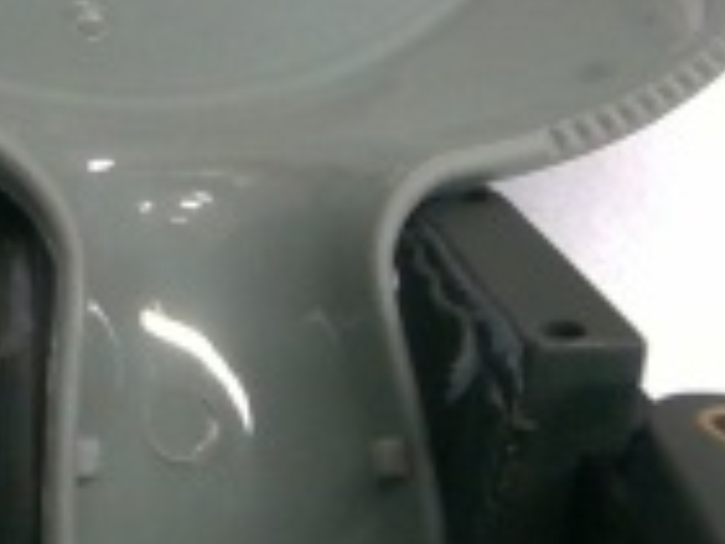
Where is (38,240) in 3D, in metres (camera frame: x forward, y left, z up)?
(0.086, 0.026, 0.003)

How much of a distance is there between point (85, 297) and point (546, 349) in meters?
0.035

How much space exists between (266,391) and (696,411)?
0.030m

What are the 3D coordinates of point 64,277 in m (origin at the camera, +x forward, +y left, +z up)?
(0.083, 0.022, 0.000)

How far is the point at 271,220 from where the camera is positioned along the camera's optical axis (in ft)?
0.312

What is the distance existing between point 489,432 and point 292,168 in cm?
3.1

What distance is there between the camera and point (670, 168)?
0.170 metres

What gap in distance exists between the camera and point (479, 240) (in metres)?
0.092

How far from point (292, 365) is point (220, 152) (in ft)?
0.075

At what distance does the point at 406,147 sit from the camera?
103 millimetres

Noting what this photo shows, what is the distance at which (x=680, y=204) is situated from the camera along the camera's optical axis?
168mm

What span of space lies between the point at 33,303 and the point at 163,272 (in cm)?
1.3

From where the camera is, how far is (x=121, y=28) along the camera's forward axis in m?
0.113

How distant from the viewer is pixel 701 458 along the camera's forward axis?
7.6 centimetres

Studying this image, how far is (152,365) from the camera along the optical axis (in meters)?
0.086

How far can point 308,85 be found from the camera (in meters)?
0.118

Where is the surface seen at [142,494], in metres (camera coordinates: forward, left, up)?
(0.080, 0.016, -0.016)

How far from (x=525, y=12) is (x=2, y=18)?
0.053 m
